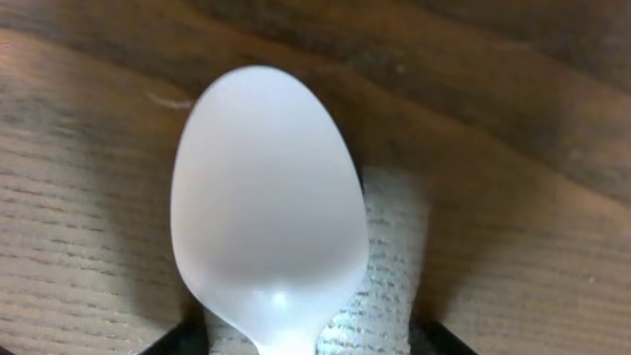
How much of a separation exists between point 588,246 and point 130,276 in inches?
3.63

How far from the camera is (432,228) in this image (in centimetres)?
8.3

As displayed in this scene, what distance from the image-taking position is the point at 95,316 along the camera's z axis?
0.298 ft

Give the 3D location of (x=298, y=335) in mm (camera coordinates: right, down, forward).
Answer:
(-3, 31, 83)

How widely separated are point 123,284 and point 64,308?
0.051ft

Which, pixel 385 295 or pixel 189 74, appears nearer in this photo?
pixel 189 74

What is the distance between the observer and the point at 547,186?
0.080 m

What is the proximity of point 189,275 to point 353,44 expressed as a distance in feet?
0.156

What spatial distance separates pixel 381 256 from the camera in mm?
86

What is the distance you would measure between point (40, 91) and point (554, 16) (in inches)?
3.18

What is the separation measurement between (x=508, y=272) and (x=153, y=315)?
0.075m

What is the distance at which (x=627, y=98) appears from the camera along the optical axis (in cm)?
7.3

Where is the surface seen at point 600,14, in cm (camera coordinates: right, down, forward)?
(4.3, -2.5, 6.7)

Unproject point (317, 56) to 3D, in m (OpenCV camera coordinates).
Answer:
(0.000, -0.019, 0.068)

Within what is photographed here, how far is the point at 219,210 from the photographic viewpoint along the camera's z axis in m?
0.070

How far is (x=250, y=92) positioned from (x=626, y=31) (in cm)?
5.8

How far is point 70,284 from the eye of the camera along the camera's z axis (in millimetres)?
87

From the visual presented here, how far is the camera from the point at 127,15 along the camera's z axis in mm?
64

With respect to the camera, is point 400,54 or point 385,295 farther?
point 385,295

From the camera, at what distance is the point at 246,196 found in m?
0.069
